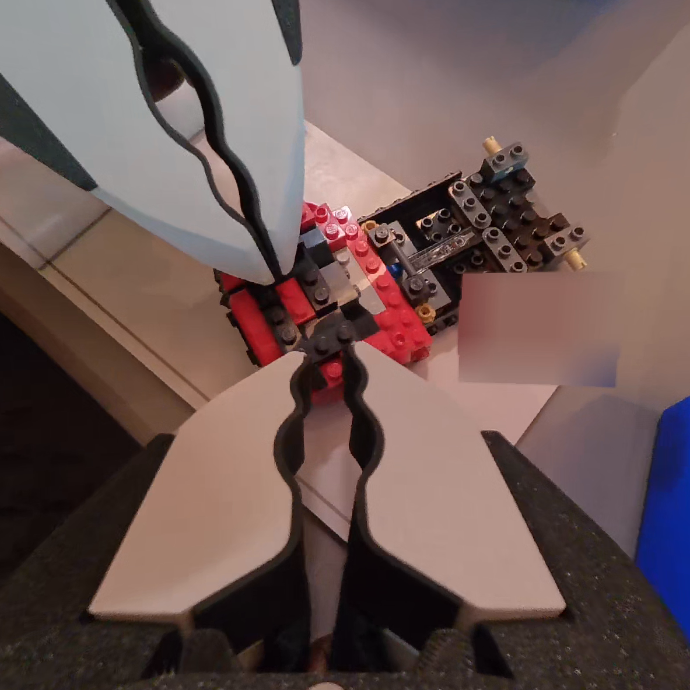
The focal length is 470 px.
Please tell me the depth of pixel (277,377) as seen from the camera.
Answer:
I'd say 11.1 centimeters.
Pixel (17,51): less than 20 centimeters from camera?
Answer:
yes
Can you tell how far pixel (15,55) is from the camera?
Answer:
Pixel (15,55) sits about 9.9 centimeters away.
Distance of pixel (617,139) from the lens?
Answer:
Roughly 22.2 centimeters.
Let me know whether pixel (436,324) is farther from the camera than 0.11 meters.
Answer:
yes
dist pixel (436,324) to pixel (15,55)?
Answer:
Looks like 13.7 centimeters.
